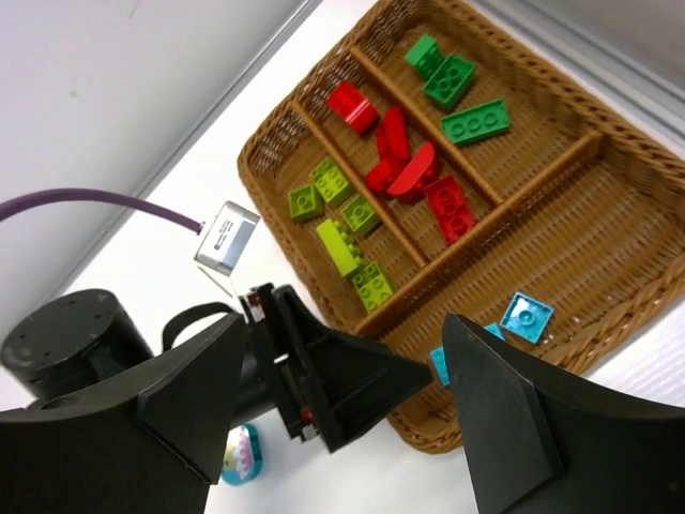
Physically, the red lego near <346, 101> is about 5.6 cm in length.
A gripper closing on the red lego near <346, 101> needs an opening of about 3.3 cm.
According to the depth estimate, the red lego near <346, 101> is 46.1 cm from the camera.
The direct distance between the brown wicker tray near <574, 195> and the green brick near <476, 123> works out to 11.7 cm.
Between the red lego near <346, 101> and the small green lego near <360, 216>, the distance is 13.2 cm.
